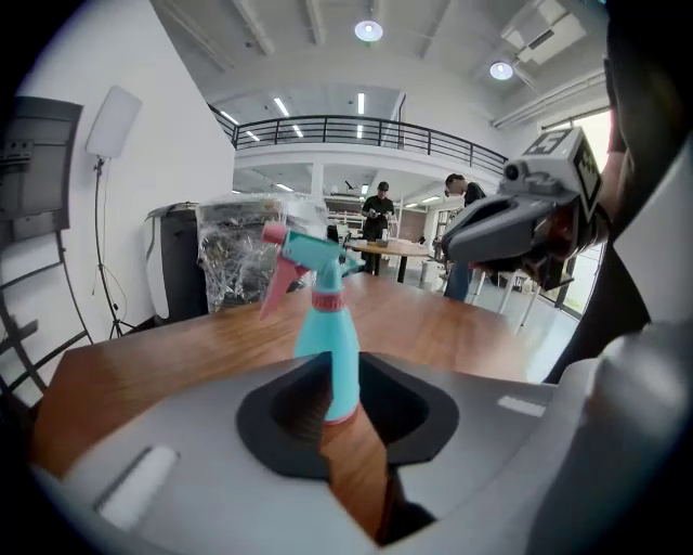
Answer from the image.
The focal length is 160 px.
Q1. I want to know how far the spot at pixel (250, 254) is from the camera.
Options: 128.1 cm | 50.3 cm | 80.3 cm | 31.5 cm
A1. 50.3 cm

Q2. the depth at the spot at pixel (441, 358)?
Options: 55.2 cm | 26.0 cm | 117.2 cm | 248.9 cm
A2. 26.0 cm

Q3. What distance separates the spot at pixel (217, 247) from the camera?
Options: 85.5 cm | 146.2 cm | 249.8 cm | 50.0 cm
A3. 50.0 cm

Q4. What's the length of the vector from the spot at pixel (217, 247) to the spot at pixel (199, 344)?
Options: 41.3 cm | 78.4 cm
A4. 41.3 cm

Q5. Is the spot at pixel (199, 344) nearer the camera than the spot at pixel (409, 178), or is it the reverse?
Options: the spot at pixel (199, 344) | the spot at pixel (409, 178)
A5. the spot at pixel (199, 344)

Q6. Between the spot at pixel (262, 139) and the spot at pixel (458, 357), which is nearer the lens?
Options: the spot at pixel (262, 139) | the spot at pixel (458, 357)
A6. the spot at pixel (458, 357)

